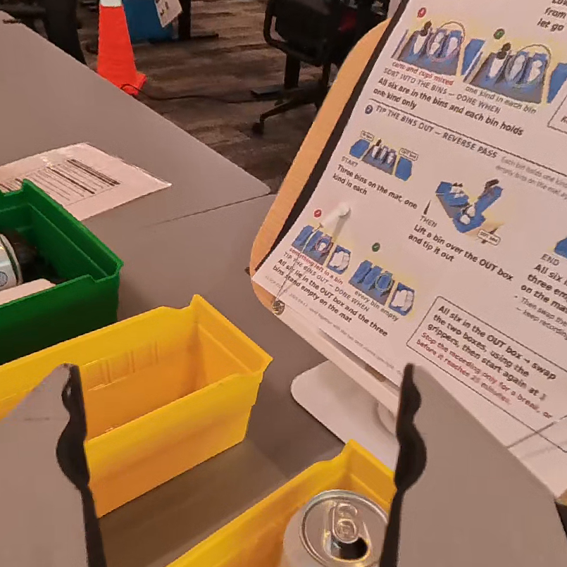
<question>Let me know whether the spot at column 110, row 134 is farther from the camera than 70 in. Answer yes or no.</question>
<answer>No.</answer>
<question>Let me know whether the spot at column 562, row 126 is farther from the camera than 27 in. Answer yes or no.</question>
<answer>No.</answer>
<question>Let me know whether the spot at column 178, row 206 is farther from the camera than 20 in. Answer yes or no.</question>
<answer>Yes.</answer>
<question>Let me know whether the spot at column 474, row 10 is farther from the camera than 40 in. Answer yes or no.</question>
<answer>No.</answer>
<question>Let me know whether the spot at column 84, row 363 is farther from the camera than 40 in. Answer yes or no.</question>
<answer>No.</answer>
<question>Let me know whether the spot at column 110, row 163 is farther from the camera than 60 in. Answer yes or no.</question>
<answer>No.</answer>
